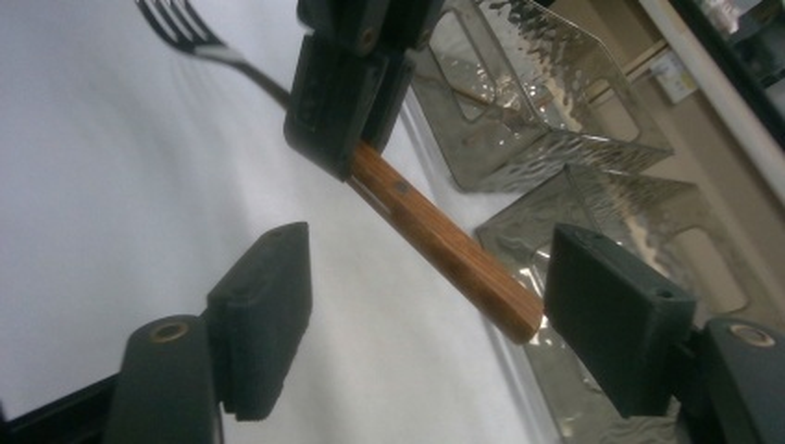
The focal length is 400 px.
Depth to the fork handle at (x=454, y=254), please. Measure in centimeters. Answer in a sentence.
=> The fork handle at (x=454, y=254) lies at roughly 12.5 cm from the camera.
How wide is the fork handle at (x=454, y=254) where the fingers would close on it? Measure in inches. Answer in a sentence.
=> The estimated width of the fork handle at (x=454, y=254) is 0.5 in.
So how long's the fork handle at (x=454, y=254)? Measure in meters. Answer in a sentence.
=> Measured along its longest side, the fork handle at (x=454, y=254) is about 0.076 m.
